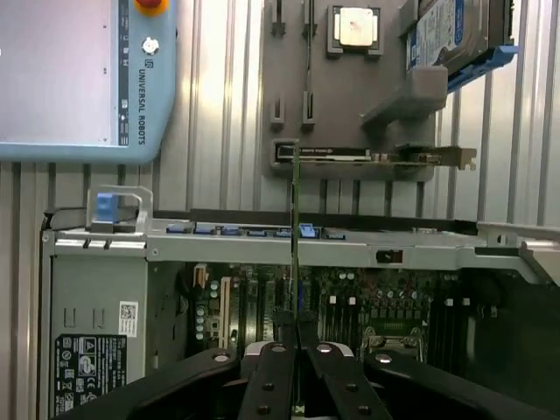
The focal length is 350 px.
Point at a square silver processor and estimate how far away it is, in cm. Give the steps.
Location: (359, 25)
Opposite edges: (335, 27), (378, 27)
Size in the image = 378 - 335 = 43 px
Actual size ≈ 5.0 cm
Depth = focal length · actual size / size in the image = 350 · 5.0 / 43 = 40.7 cm
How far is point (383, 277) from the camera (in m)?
0.403
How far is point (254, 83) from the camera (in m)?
0.407
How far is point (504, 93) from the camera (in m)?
0.425
